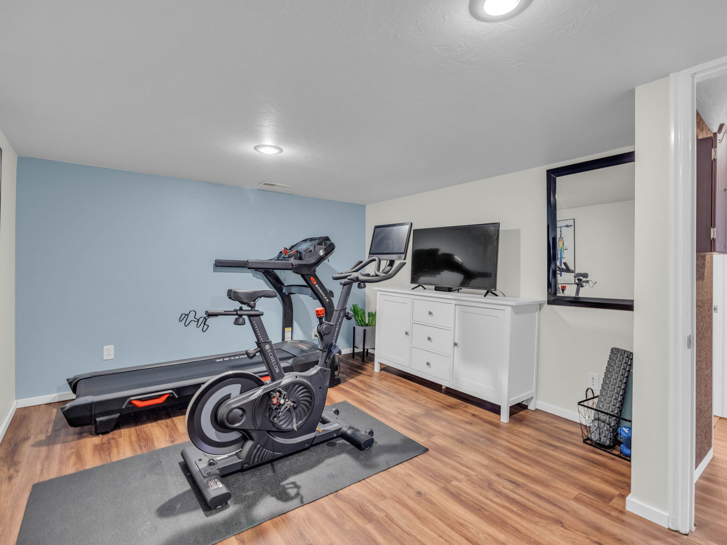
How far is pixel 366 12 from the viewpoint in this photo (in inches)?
49.2

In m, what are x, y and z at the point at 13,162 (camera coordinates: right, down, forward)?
(-2.72, -0.85, 2.93)

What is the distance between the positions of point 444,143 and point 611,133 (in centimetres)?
105

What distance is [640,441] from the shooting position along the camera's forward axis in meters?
1.72

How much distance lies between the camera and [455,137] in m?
2.44

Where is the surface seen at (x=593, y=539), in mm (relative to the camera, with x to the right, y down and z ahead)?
(1011, 1170, 1580)

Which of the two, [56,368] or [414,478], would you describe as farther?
[56,368]

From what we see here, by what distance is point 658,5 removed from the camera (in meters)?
1.18

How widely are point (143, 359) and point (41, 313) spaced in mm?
873

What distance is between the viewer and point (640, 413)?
1.72m

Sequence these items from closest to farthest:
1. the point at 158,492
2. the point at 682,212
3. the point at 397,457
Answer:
1. the point at 682,212
2. the point at 158,492
3. the point at 397,457

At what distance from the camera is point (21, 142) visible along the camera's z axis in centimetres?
271

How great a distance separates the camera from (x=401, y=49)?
1.46 meters

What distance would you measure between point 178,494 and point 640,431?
2.34 m

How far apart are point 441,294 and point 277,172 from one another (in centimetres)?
193

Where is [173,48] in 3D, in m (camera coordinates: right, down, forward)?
(-0.76, -0.90, 1.50)

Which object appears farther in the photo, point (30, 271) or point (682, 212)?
point (30, 271)

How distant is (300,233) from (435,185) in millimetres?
1734

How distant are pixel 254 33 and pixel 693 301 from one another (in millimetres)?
2204

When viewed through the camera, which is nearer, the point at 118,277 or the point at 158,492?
the point at 158,492

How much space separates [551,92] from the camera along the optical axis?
1786 mm

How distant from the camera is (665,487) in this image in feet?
5.41

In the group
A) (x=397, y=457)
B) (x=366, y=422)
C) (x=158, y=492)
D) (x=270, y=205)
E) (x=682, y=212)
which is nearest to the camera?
(x=682, y=212)
